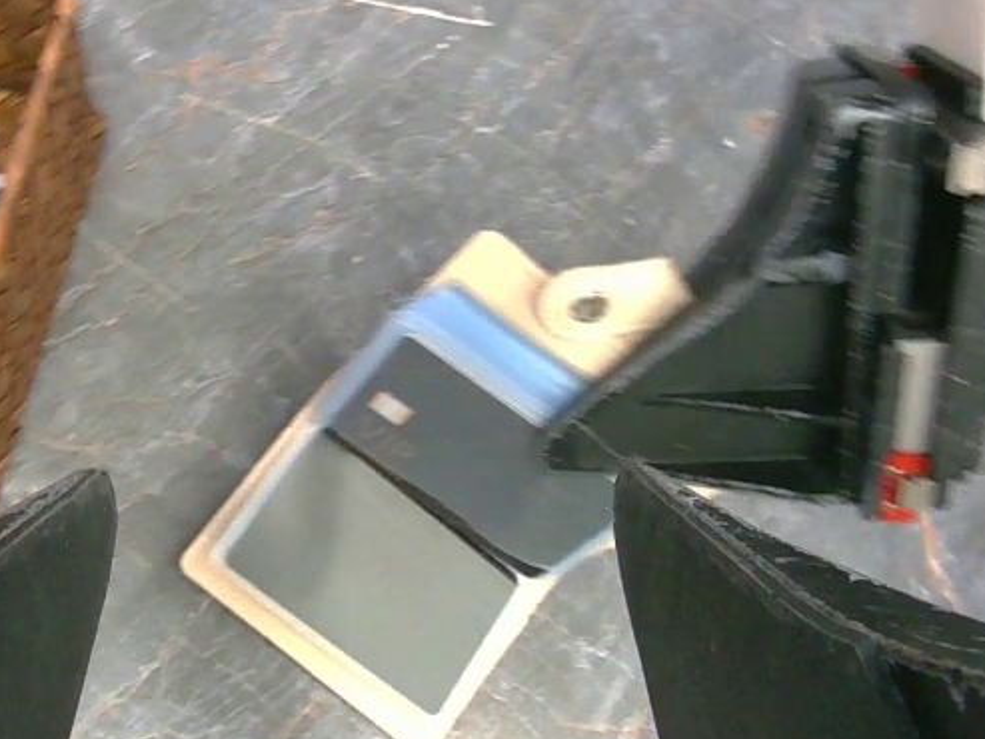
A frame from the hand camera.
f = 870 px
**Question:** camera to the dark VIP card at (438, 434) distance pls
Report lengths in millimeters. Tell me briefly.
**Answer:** The camera is separated from the dark VIP card at (438, 434) by 261 mm.

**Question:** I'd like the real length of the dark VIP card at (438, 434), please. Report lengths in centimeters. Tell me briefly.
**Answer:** The estimated length of the dark VIP card at (438, 434) is 8.4 cm.

